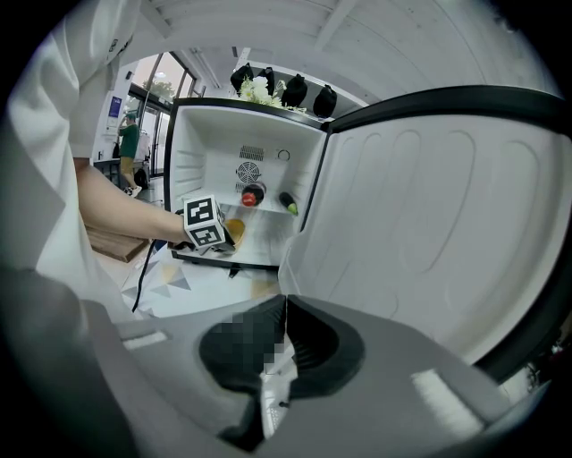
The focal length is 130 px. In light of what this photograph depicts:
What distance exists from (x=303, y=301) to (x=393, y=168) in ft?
0.593

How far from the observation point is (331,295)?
22.6cm

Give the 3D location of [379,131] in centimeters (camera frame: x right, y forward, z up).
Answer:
(13.4, 14.9, 14.1)

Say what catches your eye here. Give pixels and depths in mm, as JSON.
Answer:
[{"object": "container", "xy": [235, 230], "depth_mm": 523}]

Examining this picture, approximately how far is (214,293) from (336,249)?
35.1 centimetres

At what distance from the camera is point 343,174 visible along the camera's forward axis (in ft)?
0.753

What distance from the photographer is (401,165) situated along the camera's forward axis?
0.123 m

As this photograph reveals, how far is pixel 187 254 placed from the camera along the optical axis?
37.4 centimetres

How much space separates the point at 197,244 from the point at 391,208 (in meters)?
0.339

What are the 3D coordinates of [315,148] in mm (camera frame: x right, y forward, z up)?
(78, 334, 214)

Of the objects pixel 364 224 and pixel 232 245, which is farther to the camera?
pixel 232 245

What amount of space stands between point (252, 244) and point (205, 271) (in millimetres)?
195

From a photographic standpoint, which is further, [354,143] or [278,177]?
[278,177]

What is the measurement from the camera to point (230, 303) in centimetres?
32.5

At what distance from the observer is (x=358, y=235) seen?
188 millimetres

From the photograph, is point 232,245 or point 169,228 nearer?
point 169,228

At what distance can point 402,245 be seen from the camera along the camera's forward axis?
12.1 centimetres

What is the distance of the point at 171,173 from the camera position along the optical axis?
272 mm
